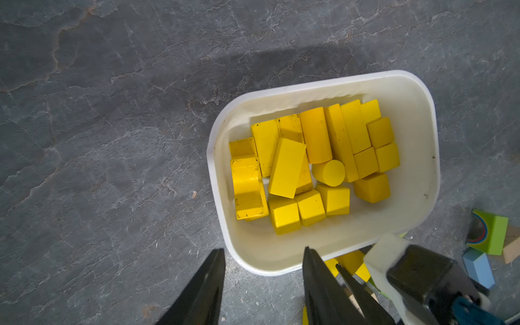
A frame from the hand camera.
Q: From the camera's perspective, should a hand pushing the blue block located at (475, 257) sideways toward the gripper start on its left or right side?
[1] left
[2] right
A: 2
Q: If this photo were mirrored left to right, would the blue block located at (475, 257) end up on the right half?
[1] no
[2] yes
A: 1
